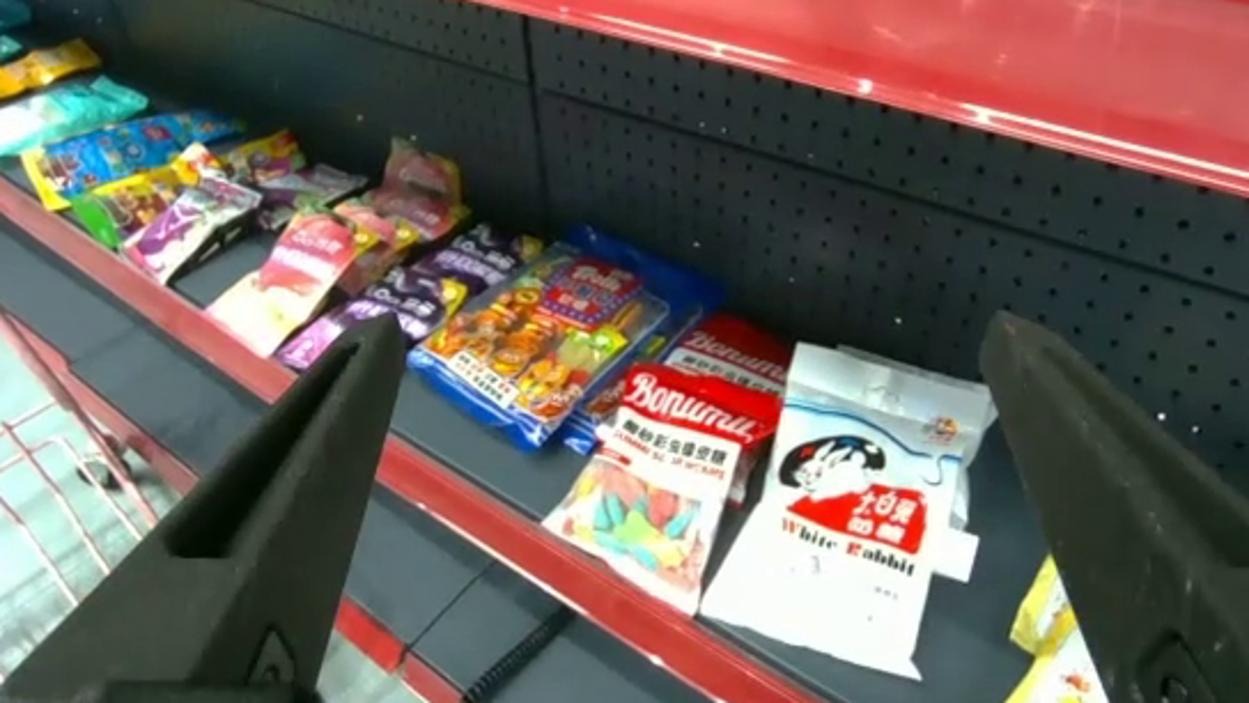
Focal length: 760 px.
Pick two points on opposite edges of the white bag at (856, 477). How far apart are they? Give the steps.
Real size ≈ 21.3 cm
Edges: (807, 646), (890, 364)
Size in pixels = √((890 − 807)² + (646 − 364)²) = 294 px
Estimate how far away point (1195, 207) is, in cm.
45.6
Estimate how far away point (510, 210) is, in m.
0.839
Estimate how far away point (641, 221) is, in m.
0.733
